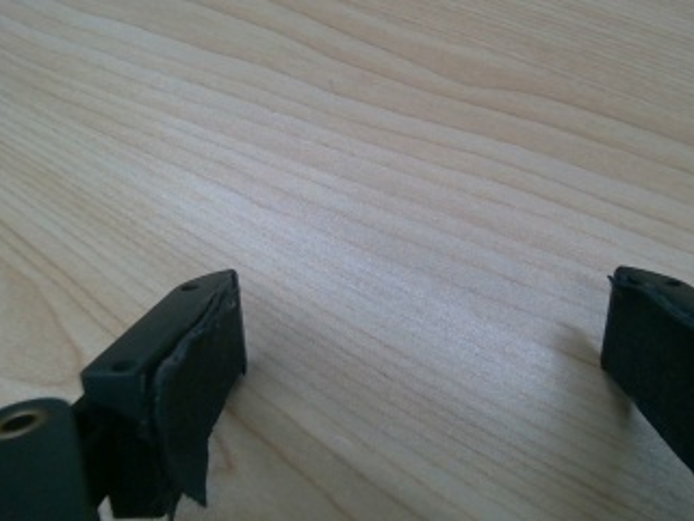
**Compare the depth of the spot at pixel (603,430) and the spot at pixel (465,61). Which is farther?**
The spot at pixel (465,61).

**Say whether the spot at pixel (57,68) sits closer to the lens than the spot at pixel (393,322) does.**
No.

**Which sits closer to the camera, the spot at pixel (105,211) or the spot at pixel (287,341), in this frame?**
The spot at pixel (287,341).

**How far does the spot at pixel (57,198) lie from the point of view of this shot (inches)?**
5.1 inches.

